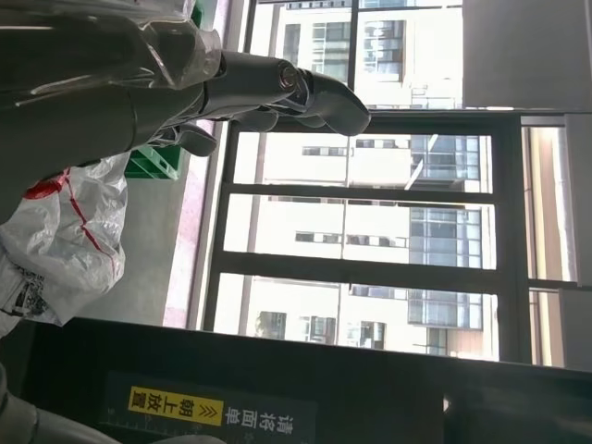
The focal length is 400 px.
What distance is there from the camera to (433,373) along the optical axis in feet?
1.069

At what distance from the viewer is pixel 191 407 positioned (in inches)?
13.40

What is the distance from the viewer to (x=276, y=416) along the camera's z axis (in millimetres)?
331

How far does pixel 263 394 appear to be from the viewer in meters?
0.337

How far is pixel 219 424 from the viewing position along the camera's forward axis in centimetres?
33.4

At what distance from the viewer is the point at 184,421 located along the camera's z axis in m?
0.338

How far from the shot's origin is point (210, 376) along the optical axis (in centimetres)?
34.5

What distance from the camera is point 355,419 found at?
324 mm

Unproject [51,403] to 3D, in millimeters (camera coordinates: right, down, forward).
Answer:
(-231, 172, 355)

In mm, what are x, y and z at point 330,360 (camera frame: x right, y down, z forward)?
(29, 117, 338)

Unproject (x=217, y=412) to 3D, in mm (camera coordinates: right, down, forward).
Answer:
(-68, 164, 337)

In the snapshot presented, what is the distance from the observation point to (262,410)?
1.093 ft
